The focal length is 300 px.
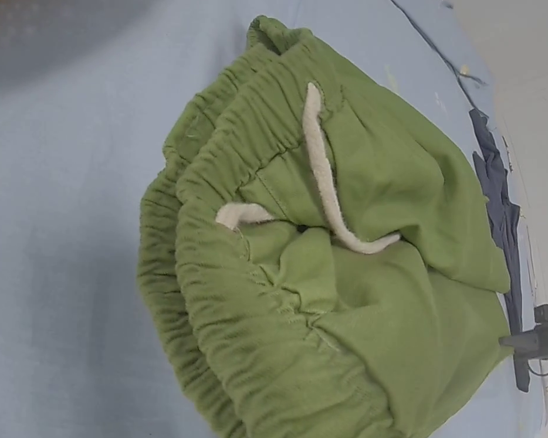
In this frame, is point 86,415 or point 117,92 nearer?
point 86,415

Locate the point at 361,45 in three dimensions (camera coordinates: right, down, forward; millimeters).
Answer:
(93, -208, 341)

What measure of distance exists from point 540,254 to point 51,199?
48.28 inches

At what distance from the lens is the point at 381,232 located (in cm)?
15.0

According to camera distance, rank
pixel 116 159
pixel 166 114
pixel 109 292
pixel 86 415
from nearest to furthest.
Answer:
pixel 86 415 < pixel 109 292 < pixel 116 159 < pixel 166 114

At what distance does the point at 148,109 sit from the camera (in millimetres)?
145

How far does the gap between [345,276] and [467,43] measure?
932 millimetres

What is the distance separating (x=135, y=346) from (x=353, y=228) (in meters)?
0.106

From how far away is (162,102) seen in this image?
151 millimetres

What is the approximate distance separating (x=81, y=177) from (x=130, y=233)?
0.098ft

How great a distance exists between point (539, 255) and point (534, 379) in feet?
1.505

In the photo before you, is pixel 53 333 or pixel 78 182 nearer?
pixel 53 333

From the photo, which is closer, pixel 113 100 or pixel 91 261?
pixel 91 261

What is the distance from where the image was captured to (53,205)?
10.5 cm

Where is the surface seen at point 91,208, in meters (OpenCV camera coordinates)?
(-0.071, -0.007, 0.114)

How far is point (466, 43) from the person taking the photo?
2.338ft

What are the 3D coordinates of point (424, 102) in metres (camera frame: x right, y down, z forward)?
(0.219, -0.188, 0.434)

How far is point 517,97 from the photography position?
3.597 ft

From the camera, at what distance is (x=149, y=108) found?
0.146m

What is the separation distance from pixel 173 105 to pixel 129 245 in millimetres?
76

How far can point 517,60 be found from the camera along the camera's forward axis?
3.795ft

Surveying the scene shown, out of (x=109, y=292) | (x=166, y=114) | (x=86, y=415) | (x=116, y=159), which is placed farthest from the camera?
(x=166, y=114)

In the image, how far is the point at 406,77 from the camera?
41.7 cm
